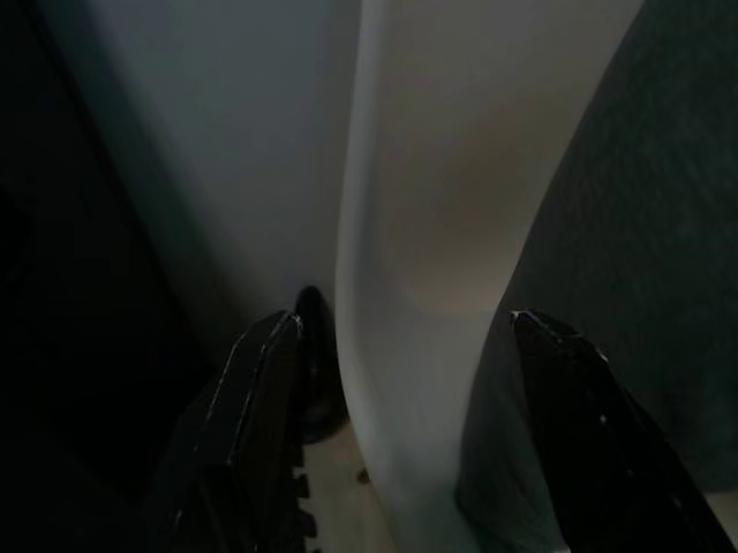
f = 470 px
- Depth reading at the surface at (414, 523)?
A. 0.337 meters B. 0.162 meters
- A. 0.337 meters
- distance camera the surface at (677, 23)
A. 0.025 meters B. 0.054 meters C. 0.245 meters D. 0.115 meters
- D. 0.115 meters
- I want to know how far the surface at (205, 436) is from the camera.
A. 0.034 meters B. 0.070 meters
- B. 0.070 meters
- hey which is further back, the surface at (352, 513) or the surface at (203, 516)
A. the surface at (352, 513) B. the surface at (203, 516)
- A. the surface at (352, 513)
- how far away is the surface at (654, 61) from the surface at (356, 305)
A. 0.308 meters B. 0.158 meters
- A. 0.308 meters
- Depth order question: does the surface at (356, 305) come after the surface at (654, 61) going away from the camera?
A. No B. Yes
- B. Yes
